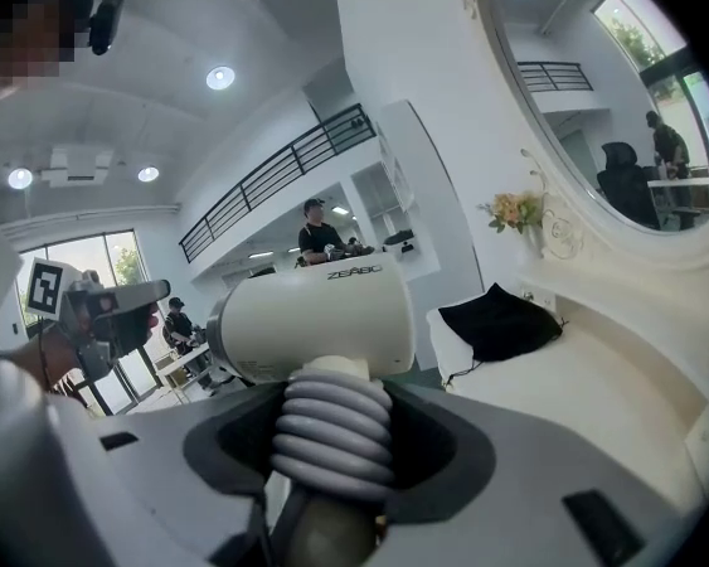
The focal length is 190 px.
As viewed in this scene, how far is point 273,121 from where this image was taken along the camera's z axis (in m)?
3.244

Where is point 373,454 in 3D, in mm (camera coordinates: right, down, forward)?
(10, 74, 66)

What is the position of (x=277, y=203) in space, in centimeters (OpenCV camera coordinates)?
(-154.4, -166.1, 355.2)

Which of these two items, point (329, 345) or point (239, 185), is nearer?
point (329, 345)

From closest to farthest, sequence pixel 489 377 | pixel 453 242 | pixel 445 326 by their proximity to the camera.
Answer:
pixel 489 377, pixel 445 326, pixel 453 242

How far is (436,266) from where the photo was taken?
126.4 centimetres

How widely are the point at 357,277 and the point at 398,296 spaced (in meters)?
0.025

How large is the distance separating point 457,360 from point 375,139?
3611mm

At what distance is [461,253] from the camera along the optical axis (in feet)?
3.739

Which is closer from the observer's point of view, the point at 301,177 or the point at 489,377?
the point at 489,377

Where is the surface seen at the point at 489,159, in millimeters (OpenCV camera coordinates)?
(508, -461, 570)

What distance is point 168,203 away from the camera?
4.101 metres

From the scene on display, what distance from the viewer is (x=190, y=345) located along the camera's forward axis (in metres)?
1.998

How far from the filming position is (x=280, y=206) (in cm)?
355.6

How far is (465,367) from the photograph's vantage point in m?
0.359

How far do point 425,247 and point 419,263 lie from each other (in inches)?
9.55

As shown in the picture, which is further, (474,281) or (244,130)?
(244,130)

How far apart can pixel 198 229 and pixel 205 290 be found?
197.8 cm

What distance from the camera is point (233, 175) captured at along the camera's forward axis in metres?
3.686

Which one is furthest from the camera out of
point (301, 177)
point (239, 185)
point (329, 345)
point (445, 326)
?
point (239, 185)

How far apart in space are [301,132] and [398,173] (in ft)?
10.622

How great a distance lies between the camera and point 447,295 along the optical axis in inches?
48.16

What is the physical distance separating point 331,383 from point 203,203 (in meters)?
6.094
